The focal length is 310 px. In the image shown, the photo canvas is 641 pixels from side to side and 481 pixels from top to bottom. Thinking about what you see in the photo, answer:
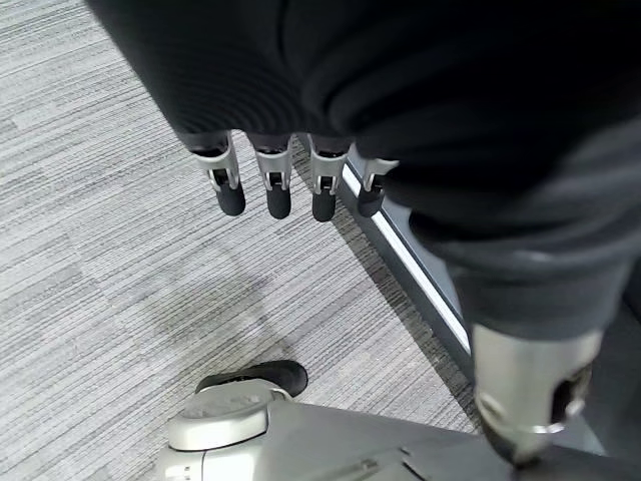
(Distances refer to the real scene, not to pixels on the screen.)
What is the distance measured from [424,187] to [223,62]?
0.155 ft

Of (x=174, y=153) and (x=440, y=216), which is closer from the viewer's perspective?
(x=440, y=216)

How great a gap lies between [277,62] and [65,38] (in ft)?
2.807

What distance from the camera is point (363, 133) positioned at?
0.210ft

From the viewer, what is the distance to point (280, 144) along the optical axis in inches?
5.73

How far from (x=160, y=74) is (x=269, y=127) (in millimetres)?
26

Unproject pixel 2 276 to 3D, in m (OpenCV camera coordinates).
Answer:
(-0.542, 0.029, 0.520)

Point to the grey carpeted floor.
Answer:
(101,260)

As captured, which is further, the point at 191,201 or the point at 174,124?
the point at 191,201

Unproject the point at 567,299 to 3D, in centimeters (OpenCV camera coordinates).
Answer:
(4.9, 0.8, 6.3)

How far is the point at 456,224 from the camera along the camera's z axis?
2.51 inches

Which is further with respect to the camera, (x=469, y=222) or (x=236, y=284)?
(x=236, y=284)

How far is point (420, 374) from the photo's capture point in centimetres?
60.1

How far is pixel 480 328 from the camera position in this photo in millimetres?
80

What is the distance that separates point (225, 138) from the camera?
117 millimetres

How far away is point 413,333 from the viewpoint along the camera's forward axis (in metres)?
0.613

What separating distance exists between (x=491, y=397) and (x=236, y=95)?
0.365 ft

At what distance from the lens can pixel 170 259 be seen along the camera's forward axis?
57.2cm
